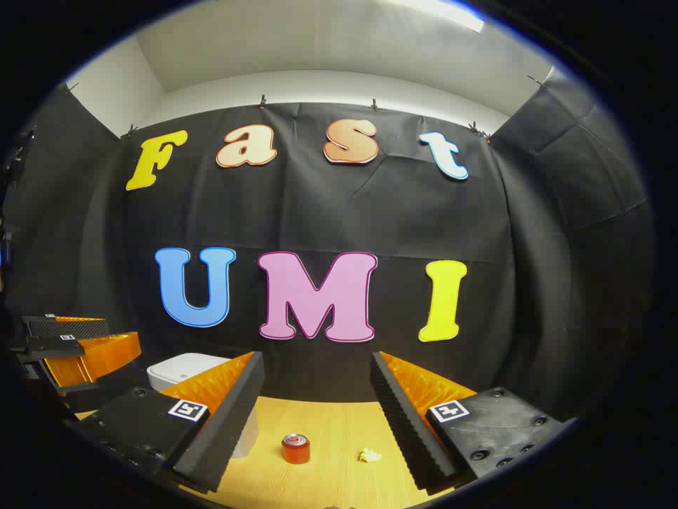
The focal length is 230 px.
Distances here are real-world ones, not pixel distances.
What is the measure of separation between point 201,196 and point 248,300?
0.398m

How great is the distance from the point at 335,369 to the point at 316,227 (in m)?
0.461

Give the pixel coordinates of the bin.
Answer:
[178, 370]

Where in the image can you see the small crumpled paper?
(369, 457)

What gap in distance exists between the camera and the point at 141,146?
49.3 centimetres

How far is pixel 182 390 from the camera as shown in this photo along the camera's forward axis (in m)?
0.067

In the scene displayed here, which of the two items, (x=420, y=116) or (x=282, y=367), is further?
(x=420, y=116)

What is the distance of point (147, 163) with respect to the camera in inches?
20.47

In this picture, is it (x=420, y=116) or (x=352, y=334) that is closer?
(x=352, y=334)

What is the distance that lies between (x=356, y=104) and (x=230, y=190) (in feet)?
2.011

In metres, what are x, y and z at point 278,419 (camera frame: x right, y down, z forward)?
(-0.156, 0.545, 0.465)

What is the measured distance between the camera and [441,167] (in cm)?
65.7

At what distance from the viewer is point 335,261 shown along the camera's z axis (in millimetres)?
579

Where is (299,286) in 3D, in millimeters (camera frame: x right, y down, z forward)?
(-103, 95, 570)

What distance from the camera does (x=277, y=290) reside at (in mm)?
567

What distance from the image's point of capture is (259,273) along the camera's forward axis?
57.5cm

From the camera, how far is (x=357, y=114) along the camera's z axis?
2.203ft

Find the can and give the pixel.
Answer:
[295, 449]

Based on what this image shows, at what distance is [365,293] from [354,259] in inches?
4.08

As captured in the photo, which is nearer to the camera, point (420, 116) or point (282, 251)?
point (282, 251)
